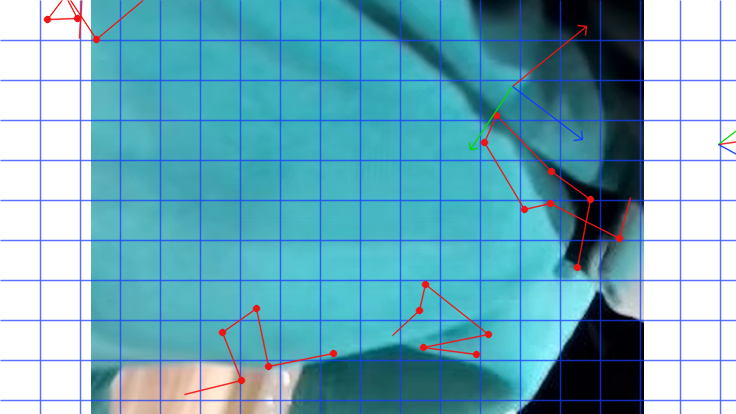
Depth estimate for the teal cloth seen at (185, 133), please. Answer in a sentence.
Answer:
The z-distance from the camera to the teal cloth seen at (185, 133) is 0.083 m.
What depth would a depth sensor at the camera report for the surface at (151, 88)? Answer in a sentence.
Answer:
The surface at (151, 88) sits 0.083 m from the camera.
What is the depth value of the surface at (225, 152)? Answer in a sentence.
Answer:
The surface at (225, 152) lies at roughly 0.081 m from the camera.
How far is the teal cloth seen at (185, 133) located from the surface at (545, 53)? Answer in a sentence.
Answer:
From the teal cloth seen at (185, 133) to the surface at (545, 53) it is 0.051 m.
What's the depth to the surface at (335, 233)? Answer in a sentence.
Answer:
Along the camera's viewing axis, the surface at (335, 233) is 0.082 m out.
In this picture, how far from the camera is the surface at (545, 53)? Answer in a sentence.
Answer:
The camera's distance to the surface at (545, 53) comes out to 0.076 m.
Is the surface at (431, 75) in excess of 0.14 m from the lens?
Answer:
no
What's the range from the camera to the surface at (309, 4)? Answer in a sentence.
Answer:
The range from the camera to the surface at (309, 4) is 0.069 m.
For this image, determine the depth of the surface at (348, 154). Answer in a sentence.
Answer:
From the look of it, the surface at (348, 154) is 0.078 m from the camera.
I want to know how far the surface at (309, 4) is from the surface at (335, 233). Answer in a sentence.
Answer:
From the surface at (309, 4) to the surface at (335, 233) it is 0.031 m.
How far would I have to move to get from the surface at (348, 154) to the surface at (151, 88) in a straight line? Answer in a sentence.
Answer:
The direct distance between the surface at (348, 154) and the surface at (151, 88) works out to 0.028 m.
